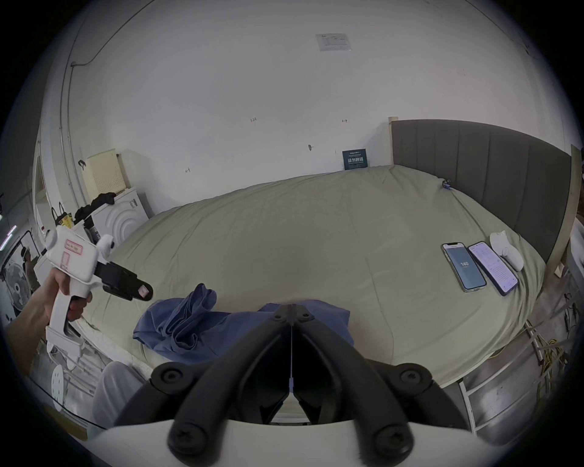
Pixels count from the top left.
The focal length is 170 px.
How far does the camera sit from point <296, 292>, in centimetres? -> 32.8 centimetres
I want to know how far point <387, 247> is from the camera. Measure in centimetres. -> 37.1 centimetres
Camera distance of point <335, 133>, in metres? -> 1.046 metres
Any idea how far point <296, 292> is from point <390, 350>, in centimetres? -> 20.2 centimetres
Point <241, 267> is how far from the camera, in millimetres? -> 425 millimetres
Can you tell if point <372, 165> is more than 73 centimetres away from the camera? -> yes
